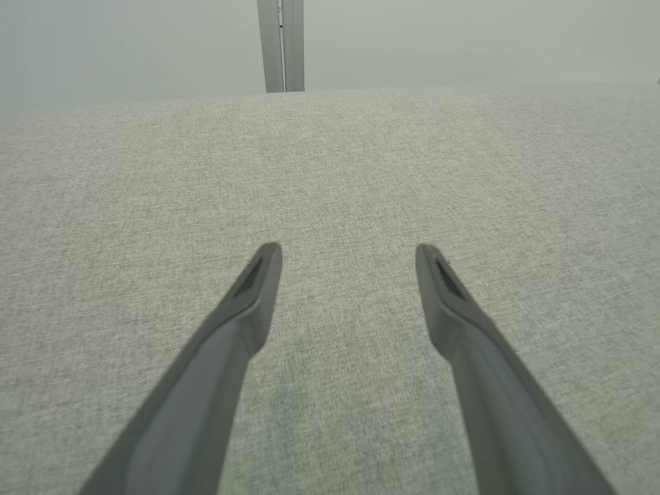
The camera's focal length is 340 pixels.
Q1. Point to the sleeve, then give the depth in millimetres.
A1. There isn't a sleeve in this view.

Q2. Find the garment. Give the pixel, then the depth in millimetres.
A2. I don't see the garment anywhere in the frame.

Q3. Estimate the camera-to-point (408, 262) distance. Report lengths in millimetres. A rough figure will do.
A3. 167 millimeters

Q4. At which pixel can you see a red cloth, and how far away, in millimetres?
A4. I can't answer that: there isn't a red cloth in the photo.

